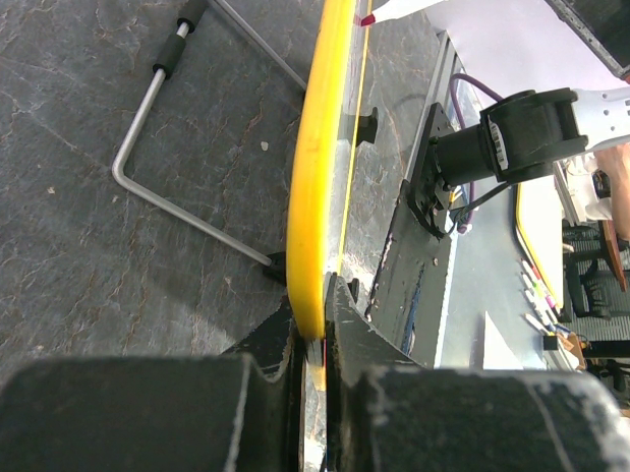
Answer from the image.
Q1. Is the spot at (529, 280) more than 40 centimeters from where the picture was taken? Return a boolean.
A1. True

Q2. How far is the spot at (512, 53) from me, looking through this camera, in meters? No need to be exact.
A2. 0.66

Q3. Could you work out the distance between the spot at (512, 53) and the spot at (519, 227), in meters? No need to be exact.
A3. 0.30

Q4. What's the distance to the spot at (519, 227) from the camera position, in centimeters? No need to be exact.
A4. 73

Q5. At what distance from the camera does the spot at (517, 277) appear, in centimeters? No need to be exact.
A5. 70

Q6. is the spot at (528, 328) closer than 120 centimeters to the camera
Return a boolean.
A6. True

